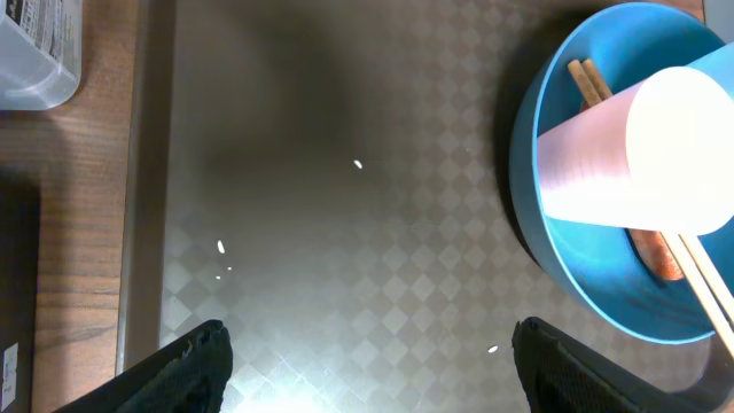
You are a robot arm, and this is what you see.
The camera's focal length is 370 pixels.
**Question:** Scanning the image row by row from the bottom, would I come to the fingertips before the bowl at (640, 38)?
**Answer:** Yes.

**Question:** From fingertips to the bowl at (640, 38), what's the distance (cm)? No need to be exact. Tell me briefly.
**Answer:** Measured from the fingertips, the bowl at (640, 38) is 27cm away.

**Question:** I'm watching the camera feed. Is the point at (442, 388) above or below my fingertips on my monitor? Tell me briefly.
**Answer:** In the frame, the point at (442, 388) is below the fingertips.

